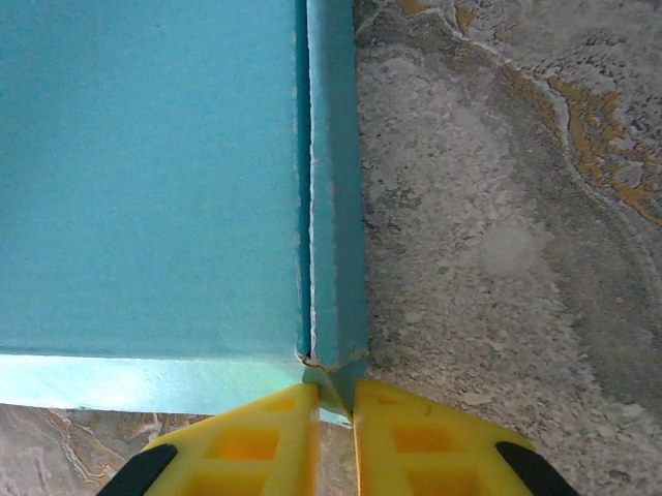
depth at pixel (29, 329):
10.9 cm
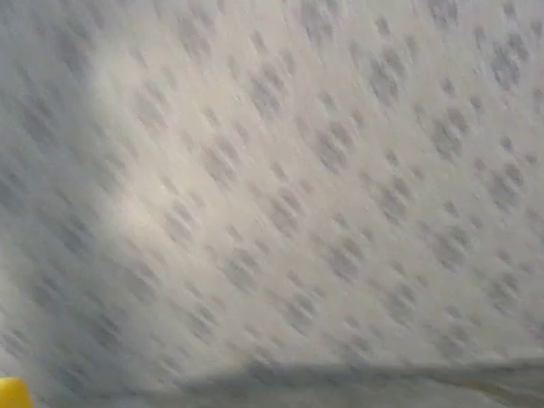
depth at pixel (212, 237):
59.7 cm
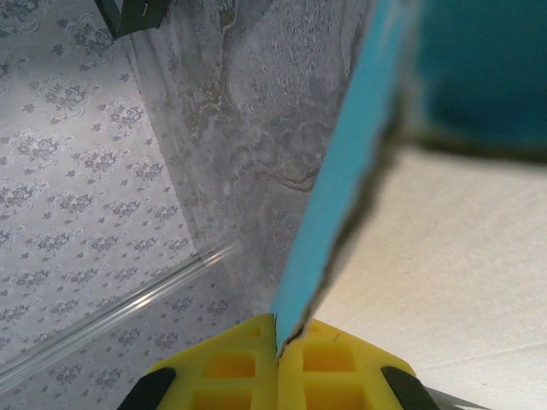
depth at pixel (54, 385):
67.3 cm
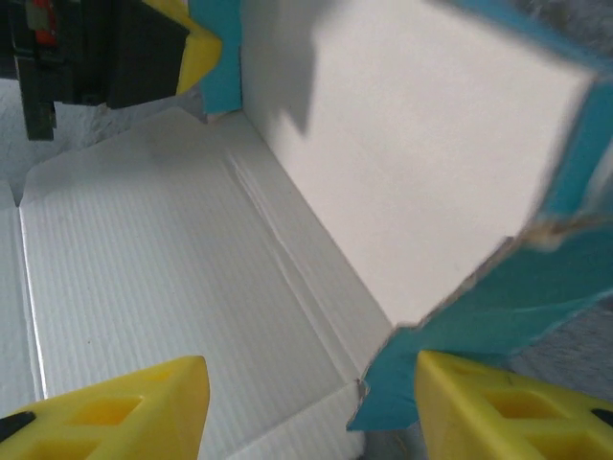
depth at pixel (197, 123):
25.9 cm
